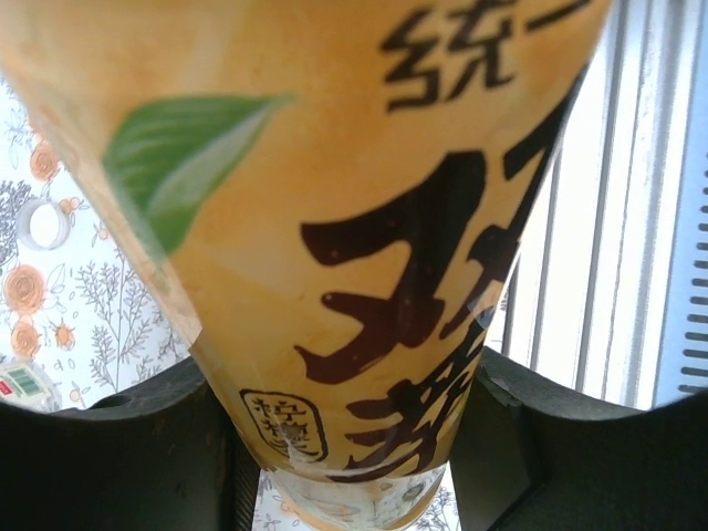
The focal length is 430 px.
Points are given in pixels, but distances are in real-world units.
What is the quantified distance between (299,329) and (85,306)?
0.352m

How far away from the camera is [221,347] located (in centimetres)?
6.5

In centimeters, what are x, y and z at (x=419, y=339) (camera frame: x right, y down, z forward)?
(1.0, 1.0, 6.3)

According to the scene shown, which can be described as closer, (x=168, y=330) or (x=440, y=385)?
(x=440, y=385)

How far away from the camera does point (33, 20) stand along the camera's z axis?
3.8 cm

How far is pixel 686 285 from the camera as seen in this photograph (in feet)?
0.868

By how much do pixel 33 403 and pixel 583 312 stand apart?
0.397m

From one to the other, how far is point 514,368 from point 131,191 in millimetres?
84

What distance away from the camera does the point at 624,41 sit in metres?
0.271

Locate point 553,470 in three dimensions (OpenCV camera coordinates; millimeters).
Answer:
(29, 29, 62)

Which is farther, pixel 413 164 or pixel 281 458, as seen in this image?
pixel 281 458

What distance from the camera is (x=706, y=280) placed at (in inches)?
10.34

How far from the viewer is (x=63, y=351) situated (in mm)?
348

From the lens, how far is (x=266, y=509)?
31.6 centimetres

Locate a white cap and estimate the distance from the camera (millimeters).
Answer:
[47, 222], 351 millimeters

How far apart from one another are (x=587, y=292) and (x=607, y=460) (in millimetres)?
258

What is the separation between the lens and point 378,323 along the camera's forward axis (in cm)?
5.8

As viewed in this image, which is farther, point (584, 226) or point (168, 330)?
point (168, 330)
